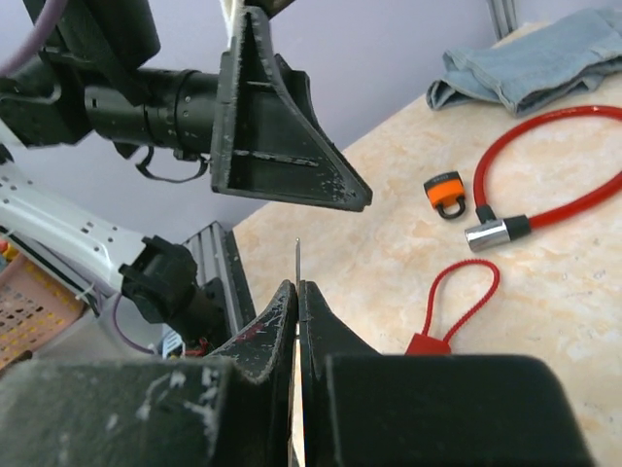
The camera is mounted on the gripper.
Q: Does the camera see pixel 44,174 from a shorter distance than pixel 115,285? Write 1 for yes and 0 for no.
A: 0
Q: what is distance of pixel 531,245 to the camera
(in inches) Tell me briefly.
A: Around 14.8 inches.
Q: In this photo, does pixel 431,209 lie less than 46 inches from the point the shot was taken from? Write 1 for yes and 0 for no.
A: 1
